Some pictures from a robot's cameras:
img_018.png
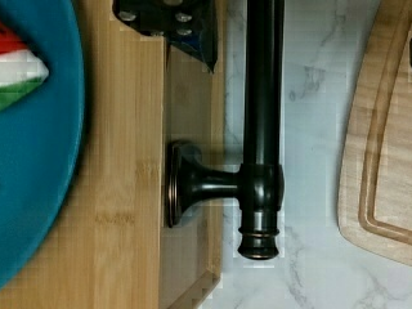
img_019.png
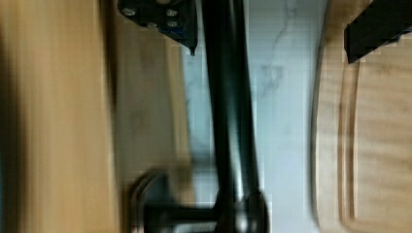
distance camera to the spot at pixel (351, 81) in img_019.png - 208 millimetres
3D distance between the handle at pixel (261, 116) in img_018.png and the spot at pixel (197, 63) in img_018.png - 71 millimetres
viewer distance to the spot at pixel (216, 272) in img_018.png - 316 millimetres
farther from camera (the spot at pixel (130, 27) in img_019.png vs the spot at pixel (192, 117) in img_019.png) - the spot at pixel (192, 117) in img_019.png
